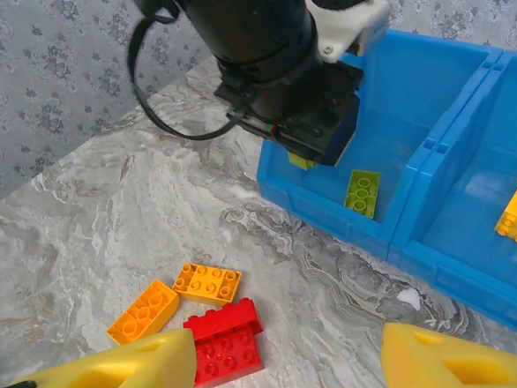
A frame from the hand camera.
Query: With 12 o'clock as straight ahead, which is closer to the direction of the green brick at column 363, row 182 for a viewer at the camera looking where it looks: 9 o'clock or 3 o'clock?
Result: 3 o'clock
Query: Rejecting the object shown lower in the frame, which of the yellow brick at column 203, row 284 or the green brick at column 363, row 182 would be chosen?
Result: the green brick
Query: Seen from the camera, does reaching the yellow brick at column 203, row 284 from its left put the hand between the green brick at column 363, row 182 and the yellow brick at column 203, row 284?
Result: no
